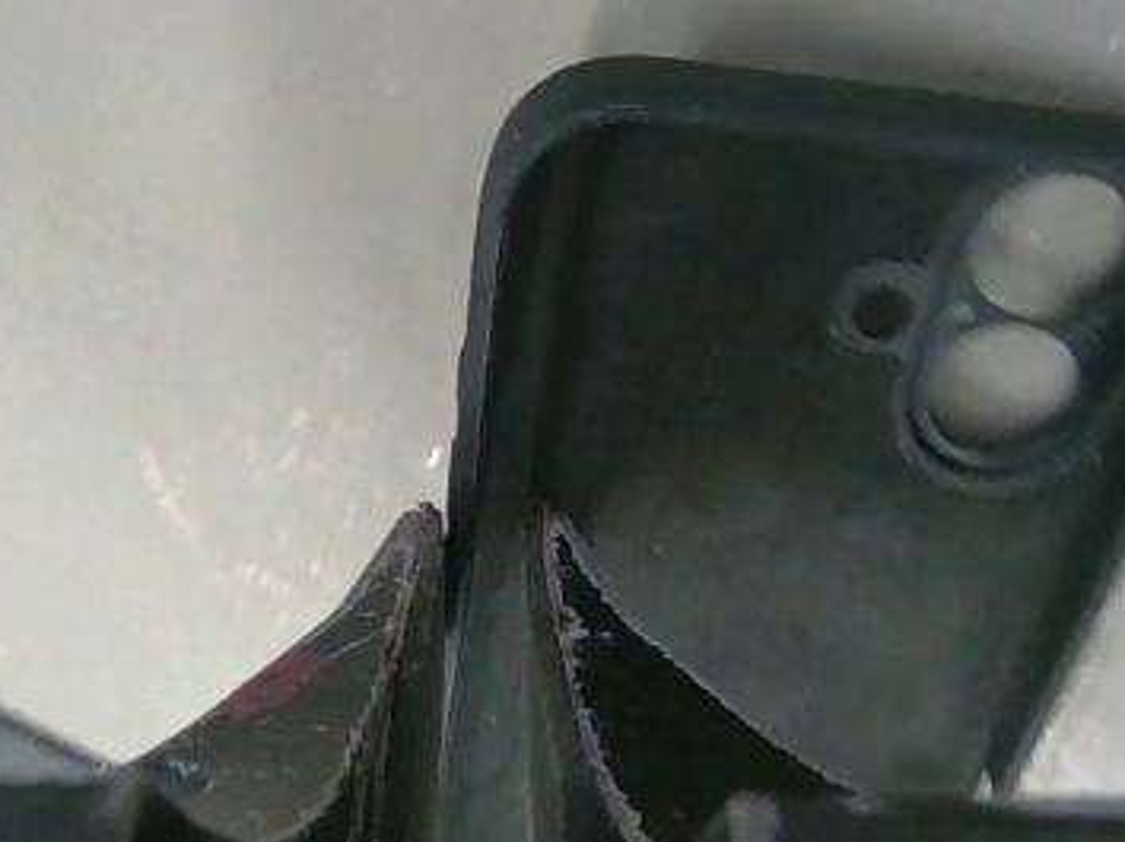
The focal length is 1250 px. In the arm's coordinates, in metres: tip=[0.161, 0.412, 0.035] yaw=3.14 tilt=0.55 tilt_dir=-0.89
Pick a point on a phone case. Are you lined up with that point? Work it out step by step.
Phone case: pixel (729, 306)
Spot straight below the gripper: (519, 493)
Gap right in the image ≈ 0.024 m
Gap up in the image ≈ 0.027 m
Image right, in the arm's axes = (cos(yaw), sin(yaw)) = (cos(3.14), sin(3.14)) = (-1.000, 0.002)
Image up, in the arm's axes = (-sin(yaw), cos(yaw)) = (-0.002, -1.000)
Move = gap right · image right + gap up · image up = 0.024 · (-1.000, 0.002) + 0.027 · (-0.002, -1.000) = (-0.024, -0.027) m
Goal = tip + move = (0.161, 0.412) + (-0.024, -0.027) = (0.137, 0.385) m
Length of the move = √((-0.024)² + (-0.027)²) = 0.036 m
Lined up (within 0.02 m)? 0.036 ≥ 0.02, so no
